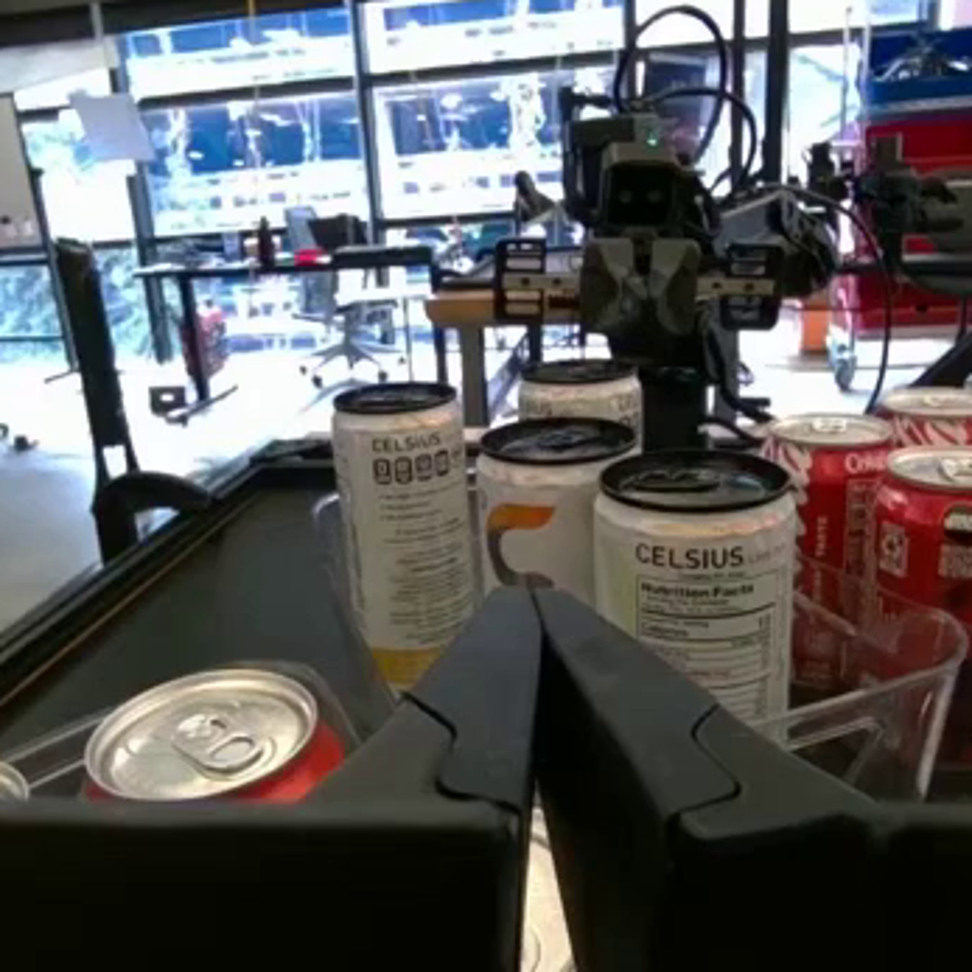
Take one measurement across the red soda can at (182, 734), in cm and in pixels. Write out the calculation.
Physical size ≈ 6.5 cm
Endpoints: (94, 733), (337, 737)
Size in pixels = √((337 - 94)² + (737 - 733)²) = 243 px
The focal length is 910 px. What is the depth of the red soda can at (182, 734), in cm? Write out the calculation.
Depth = focal length · physical size / size in pixels = 910 · 6.5 / 243 = 24.3 cm
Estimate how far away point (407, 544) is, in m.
0.407
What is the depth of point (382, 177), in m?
4.293
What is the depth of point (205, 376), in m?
4.006
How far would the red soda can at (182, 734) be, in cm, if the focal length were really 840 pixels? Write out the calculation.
Depth = focal length · physical size / size in pixels = 840 · 6.5 / 243 = 22.5 cm
